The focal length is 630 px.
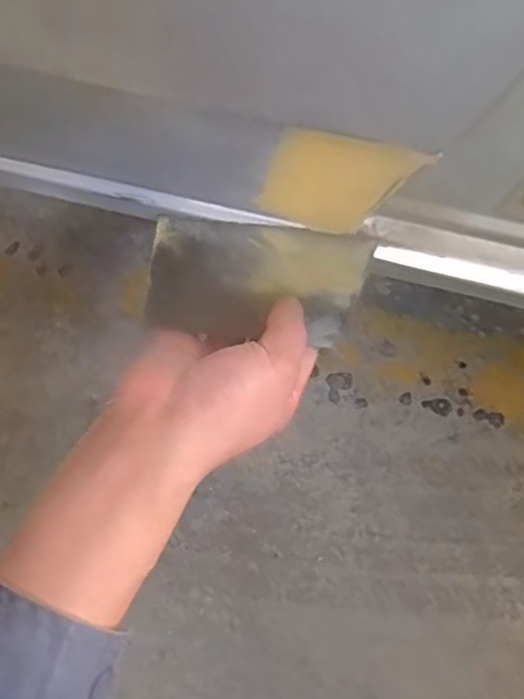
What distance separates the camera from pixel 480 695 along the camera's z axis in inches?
22.36

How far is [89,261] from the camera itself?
0.69 meters

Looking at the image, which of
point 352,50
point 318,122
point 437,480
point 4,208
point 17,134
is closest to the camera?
point 352,50

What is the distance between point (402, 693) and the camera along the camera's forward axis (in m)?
0.56

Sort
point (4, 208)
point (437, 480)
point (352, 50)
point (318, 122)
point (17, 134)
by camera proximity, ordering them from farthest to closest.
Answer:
1. point (4, 208)
2. point (437, 480)
3. point (17, 134)
4. point (318, 122)
5. point (352, 50)

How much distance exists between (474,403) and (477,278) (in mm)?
315

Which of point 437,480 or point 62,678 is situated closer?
point 62,678

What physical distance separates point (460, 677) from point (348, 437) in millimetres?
223

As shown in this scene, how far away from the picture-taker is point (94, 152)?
0.35 m

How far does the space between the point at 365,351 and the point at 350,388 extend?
4.8 cm

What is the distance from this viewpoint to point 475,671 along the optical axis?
0.58 meters

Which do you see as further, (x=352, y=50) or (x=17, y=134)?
(x=17, y=134)

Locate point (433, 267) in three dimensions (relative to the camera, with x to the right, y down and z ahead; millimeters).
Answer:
(98, -49, 394)

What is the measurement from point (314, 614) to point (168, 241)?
372mm

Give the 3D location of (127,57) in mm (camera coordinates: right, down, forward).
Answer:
(-59, -125, 264)

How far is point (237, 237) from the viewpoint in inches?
15.14

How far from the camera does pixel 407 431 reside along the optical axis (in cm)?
65.8

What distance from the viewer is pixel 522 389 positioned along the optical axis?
0.70 meters

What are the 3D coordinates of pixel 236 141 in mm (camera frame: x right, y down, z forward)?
(-14, -103, 312)

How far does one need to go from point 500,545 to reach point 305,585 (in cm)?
18.8

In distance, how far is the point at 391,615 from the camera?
584 millimetres

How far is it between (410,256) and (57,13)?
237 millimetres

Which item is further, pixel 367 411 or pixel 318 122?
pixel 367 411
